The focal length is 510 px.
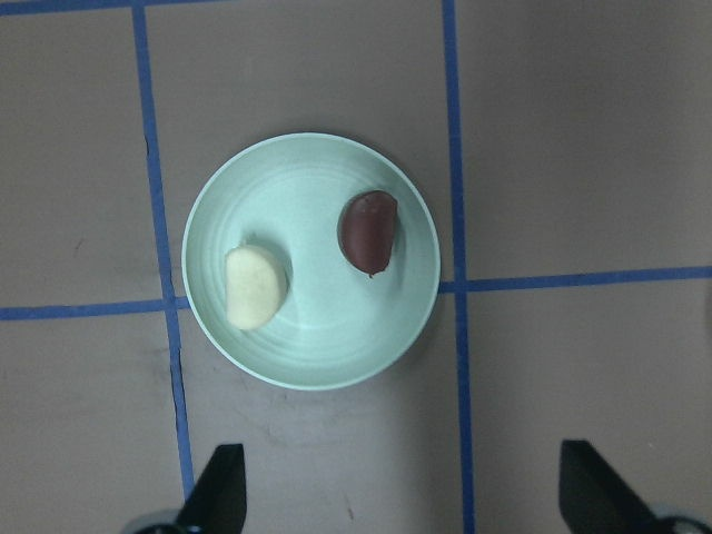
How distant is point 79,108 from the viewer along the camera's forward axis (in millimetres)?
411

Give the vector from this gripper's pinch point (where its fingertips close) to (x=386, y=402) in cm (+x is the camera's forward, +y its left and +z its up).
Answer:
(28.2, -1.0, -5.9)

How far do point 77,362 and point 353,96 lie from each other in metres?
0.32

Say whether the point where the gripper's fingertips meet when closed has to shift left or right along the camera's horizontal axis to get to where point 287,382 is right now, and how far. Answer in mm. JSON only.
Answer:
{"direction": "left", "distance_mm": 71}

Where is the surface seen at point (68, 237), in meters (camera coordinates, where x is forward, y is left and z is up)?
(0.423, 0.241, 0.024)

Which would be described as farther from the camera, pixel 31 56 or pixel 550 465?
pixel 550 465

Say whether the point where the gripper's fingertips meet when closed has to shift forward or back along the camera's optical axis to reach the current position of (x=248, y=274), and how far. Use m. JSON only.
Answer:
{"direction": "forward", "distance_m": 0.227}

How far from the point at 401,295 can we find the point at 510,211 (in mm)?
113

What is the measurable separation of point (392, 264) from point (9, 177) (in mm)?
320

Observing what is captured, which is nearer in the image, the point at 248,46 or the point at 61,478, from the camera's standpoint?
the point at 248,46

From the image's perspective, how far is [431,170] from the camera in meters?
0.42

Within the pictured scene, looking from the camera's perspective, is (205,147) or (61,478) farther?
(61,478)

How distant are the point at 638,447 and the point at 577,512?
14.83 inches

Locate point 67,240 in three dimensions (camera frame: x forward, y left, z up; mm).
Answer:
(424, 242, 21)

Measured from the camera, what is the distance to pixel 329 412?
444 millimetres

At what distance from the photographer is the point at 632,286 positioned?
16.98 inches

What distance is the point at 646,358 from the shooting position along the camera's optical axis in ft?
1.44

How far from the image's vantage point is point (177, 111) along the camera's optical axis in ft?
1.35

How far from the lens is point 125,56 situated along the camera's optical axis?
0.41 m

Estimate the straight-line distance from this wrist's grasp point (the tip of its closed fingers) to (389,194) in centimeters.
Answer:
25.5

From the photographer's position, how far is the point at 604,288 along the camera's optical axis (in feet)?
1.42

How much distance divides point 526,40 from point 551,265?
181 millimetres

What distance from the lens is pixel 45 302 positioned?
1.410ft

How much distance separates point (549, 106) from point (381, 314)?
0.22 metres

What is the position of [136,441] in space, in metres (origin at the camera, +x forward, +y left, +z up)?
(0.446, 0.195, -0.152)
